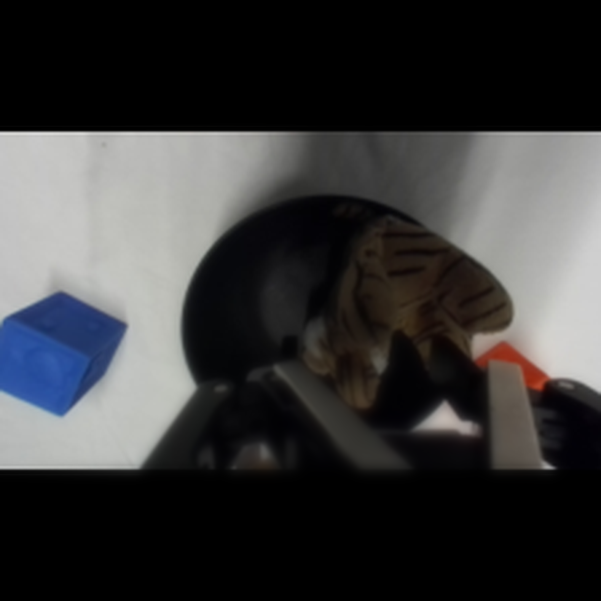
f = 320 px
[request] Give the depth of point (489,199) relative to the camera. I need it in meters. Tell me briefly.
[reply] Estimated at 0.227 metres.
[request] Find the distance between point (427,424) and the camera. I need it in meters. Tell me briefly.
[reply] 0.295 metres.
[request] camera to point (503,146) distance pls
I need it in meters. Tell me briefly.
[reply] Maybe 0.215 metres.
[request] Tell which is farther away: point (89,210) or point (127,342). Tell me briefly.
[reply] Point (127,342), by depth.
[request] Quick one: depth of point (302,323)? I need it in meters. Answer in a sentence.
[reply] It's roughly 0.252 metres from the lens.
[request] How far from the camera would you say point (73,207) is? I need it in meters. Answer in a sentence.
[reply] I'd say 0.223 metres.
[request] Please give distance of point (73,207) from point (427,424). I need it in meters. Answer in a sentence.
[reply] The distance is about 0.332 metres.
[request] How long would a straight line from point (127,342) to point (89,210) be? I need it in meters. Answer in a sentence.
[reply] It's about 0.102 metres.
